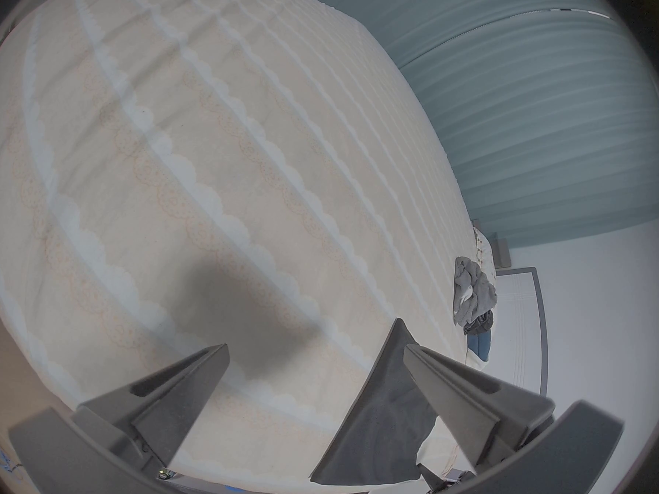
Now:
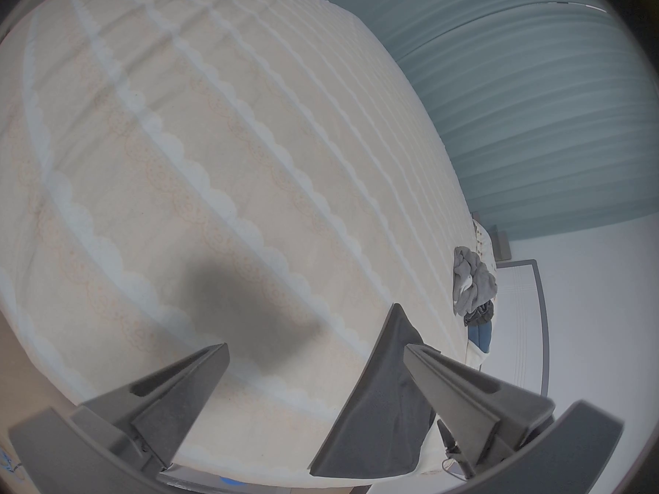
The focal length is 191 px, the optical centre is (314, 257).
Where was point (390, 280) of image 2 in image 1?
[394, 297]
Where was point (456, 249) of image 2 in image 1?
[457, 259]
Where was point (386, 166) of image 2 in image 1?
[392, 181]
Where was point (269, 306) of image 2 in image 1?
[281, 329]
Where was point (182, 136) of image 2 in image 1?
[194, 158]
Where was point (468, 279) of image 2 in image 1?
[469, 289]
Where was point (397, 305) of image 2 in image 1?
[400, 320]
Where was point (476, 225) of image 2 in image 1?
[476, 233]
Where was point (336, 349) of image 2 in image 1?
[342, 366]
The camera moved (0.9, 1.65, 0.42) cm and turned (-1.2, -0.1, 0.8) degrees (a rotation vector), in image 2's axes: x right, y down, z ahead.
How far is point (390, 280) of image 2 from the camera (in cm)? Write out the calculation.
Match in image 1: (394, 297)
Lens distortion: small
With the camera's turn undone = (394, 297) rotated by (1.2, 0.1, -0.8) degrees = (395, 292)
Disparity in y = 292 − 280 = 12 px
Pixels from centre = 292 − 257 = 35 px
Depth = (focal length × move down − pixels from centre × move ahead) ÷ disparity = (191 × 1.65 − 35 × 0.42) ÷ 12 = (315.15 − 14.7) ÷ 12 = 300.45 ÷ 12 = 25.0 cm
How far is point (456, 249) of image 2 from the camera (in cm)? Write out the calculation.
Match in image 1: (457, 259)
Lens distortion: too large to triangulate
Depth ≈ 53.8 cm
